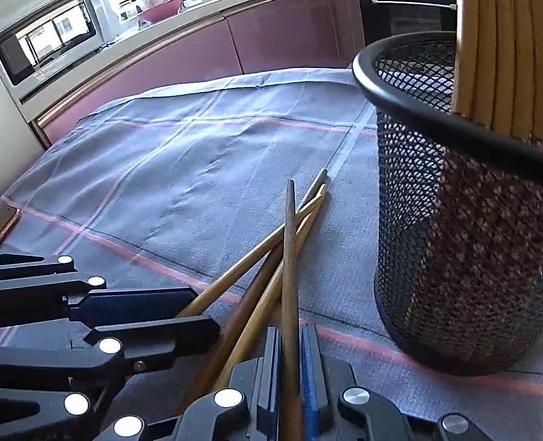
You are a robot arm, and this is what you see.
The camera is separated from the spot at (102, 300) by 11.9 centimeters.
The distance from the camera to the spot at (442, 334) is 8.9 centimeters.
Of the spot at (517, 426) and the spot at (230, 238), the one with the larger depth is the spot at (230, 238).
